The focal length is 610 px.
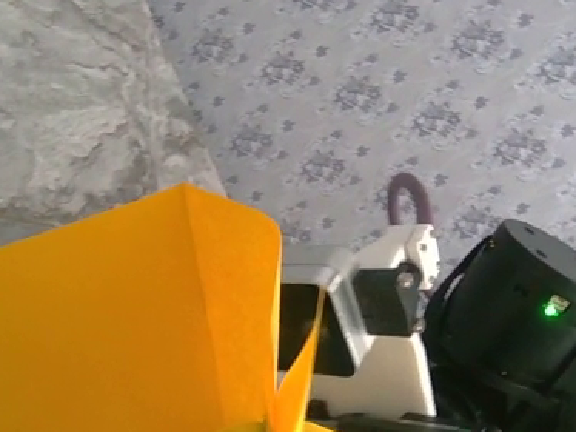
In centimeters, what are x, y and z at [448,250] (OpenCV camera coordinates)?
(17.0, 3.7, 64.8)

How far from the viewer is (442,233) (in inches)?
25.48

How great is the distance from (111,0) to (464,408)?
480mm

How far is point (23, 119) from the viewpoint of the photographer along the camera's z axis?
0.379 meters

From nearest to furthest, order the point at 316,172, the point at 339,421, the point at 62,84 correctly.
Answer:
the point at 339,421, the point at 62,84, the point at 316,172

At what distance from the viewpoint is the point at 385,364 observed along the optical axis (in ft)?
0.707

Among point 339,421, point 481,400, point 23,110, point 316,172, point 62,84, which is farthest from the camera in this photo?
point 316,172

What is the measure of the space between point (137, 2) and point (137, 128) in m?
0.177

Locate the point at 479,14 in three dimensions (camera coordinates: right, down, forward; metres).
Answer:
(0.190, -0.200, 0.612)

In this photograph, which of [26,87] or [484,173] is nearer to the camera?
[26,87]

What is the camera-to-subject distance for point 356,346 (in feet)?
0.672

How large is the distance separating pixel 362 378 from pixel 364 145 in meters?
0.460

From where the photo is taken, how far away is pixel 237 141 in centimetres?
69.0

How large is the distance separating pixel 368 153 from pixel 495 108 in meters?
0.134

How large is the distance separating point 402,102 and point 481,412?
444 millimetres

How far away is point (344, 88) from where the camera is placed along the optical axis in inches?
25.79

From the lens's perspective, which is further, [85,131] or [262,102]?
[262,102]

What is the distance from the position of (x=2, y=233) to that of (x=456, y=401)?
24.8 cm

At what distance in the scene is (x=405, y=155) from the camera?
2.125 feet

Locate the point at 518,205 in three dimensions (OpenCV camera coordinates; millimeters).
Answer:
(234, -10, 625)

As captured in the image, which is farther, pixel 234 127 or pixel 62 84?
pixel 234 127

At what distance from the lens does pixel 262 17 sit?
2.188 feet

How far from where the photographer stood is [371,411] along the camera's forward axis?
8.90 inches
